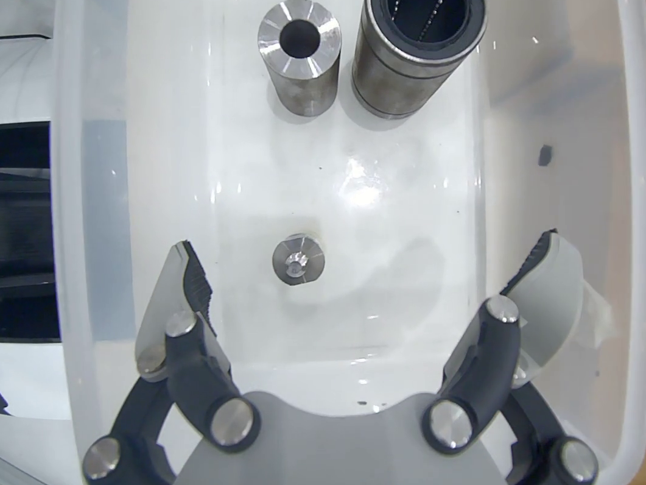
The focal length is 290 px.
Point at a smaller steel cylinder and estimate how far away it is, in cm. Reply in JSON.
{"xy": [298, 39], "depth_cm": 13.4}
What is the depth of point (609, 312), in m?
0.10
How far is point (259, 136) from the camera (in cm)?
17.8
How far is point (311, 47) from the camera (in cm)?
13.6
